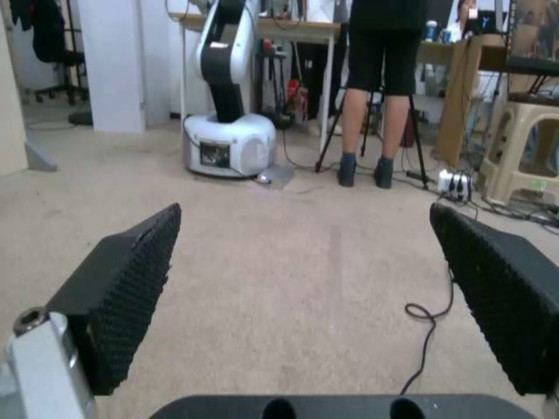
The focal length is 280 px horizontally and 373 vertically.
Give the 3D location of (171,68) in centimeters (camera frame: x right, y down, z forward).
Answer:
(-102.1, -96.7, 270.1)

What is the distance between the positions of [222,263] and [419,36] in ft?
4.366

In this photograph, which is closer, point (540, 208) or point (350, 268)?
point (350, 268)

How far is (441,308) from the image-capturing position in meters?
0.856

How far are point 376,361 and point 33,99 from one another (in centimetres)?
404.7

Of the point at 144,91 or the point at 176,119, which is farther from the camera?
the point at 176,119

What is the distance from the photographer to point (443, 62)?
7.661 ft

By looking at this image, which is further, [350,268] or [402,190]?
[402,190]

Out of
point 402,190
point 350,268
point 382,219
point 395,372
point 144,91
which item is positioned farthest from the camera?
point 144,91

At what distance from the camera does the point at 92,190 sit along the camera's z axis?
136.2 centimetres

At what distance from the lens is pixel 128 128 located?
7.632ft

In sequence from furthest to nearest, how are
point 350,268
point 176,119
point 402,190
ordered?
point 176,119, point 402,190, point 350,268

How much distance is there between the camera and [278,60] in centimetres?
294.4

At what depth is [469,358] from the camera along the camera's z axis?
2.304ft

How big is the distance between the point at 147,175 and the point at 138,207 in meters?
0.354

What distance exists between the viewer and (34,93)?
10.533ft

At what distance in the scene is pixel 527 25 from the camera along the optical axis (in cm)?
144.5

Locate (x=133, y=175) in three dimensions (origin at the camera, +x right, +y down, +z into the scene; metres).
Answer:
(-0.794, -0.121, 1.547)

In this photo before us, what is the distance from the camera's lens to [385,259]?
1.060 m

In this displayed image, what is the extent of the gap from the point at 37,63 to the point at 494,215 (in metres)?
4.325

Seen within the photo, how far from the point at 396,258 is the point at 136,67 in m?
2.123

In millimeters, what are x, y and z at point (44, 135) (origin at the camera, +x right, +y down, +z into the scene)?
(-1705, -379, 2070)

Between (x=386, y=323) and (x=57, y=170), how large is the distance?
5.573 ft
